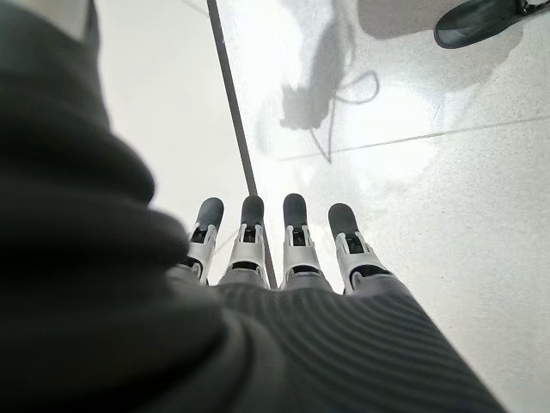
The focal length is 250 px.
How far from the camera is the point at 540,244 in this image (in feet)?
1.508

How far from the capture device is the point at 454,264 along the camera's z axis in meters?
0.518

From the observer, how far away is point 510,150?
43.9 centimetres

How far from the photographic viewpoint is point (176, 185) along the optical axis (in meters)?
0.373

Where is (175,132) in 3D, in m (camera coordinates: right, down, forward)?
(-0.115, -0.112, 0.385)

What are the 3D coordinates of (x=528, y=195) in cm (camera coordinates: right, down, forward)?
(49.6, -1.8, 44.8)

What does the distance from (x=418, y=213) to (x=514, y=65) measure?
0.286m

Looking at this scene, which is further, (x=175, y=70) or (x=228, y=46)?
(x=228, y=46)

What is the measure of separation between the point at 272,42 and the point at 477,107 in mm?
393

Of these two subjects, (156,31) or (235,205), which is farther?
(235,205)

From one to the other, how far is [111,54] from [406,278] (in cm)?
65.6

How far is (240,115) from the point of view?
579mm

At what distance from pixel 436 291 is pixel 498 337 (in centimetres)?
16.2

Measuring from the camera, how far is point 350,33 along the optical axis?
473 millimetres

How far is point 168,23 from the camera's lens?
1.299 feet

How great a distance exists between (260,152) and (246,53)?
0.206 metres

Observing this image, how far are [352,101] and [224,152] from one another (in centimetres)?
27.1

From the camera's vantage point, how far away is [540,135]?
41.8 centimetres

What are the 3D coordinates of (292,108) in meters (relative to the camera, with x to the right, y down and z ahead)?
(0.085, -0.206, 0.540)

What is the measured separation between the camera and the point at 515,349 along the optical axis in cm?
52.2
